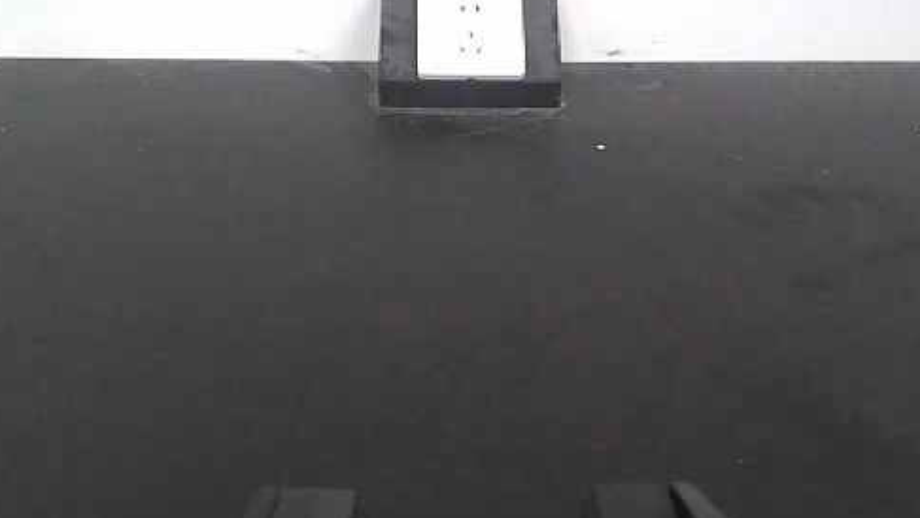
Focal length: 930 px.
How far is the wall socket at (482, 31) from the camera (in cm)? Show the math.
Physical span ≈ 8.5 cm
Edge pixels: (416, 31), (524, 31)
Span in pixels = 524 - 416 = 108 px
Distance from the camera = focal length * physical span / span in pixels = 930 * 8.5 / 108 = 73.2 cm
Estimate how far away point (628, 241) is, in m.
0.602
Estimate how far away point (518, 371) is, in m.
0.503
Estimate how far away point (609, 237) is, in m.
0.606
